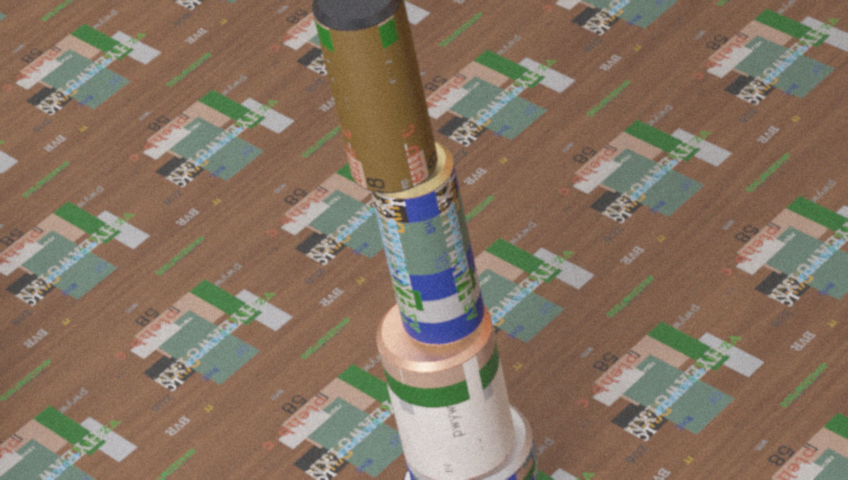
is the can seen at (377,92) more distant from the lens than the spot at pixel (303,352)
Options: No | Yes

No

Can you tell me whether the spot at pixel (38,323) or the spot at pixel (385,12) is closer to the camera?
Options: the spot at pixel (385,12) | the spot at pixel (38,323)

the spot at pixel (385,12)

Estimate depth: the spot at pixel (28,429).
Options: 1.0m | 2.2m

2.2m

